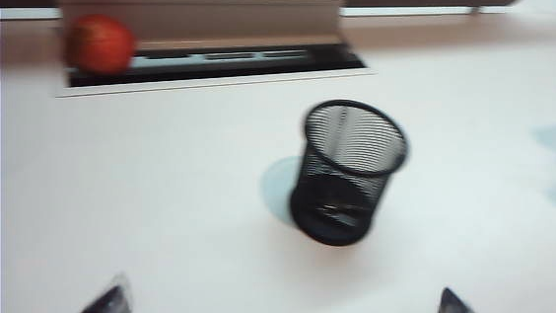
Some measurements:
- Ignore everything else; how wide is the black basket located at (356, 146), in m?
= 0.073
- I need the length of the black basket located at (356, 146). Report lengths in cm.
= 12.5
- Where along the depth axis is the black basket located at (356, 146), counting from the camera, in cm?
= 41.4
